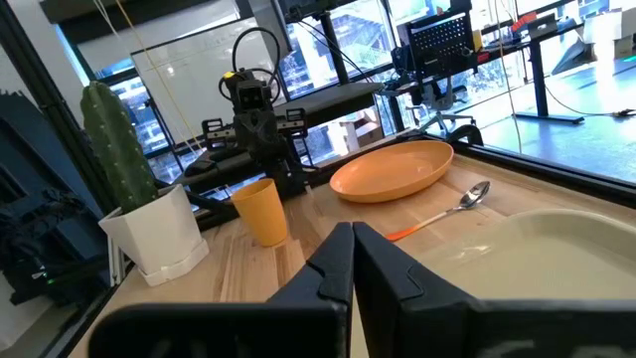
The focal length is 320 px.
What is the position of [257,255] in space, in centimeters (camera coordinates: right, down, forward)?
(-11.5, 13.0, 55.0)

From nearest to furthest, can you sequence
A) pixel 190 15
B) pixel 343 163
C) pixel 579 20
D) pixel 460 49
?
pixel 343 163, pixel 460 49, pixel 579 20, pixel 190 15

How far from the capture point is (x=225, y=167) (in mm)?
1057

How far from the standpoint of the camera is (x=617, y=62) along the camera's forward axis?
356.3cm

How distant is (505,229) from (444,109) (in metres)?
3.387

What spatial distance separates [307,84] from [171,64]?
1.345 meters

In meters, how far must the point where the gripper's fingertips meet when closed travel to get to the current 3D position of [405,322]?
0.054

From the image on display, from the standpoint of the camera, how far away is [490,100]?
11.299ft

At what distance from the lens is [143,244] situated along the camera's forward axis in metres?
0.540

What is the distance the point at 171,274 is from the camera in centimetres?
56.9

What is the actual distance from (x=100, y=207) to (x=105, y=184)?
53mm

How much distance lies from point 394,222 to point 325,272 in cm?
44.9

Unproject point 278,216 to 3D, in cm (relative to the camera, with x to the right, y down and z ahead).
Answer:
(-8.1, 6.4, 55.9)

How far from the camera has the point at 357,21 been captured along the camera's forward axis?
3399 mm

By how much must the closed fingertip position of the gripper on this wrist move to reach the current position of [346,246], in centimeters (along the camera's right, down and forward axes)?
(-0.5, -0.1, -2.6)

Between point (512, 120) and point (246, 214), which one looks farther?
point (512, 120)

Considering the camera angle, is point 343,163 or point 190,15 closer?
point 343,163

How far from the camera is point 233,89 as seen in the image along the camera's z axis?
23.98 inches

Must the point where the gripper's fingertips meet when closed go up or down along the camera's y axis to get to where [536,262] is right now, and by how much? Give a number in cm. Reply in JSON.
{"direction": "down", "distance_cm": 6.7}

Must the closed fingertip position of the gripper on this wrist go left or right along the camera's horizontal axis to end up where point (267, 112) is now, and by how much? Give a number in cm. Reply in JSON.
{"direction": "left", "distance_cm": 11.2}

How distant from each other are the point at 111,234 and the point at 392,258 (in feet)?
2.000

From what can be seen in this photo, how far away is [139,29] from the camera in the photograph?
315.1 cm

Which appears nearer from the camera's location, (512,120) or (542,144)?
(542,144)

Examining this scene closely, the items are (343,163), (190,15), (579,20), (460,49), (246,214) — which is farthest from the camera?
(190,15)

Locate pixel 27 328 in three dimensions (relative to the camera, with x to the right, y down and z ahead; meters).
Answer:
(-2.110, 1.056, 2.252)

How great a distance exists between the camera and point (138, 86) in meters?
3.314

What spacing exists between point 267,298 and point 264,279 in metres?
0.046
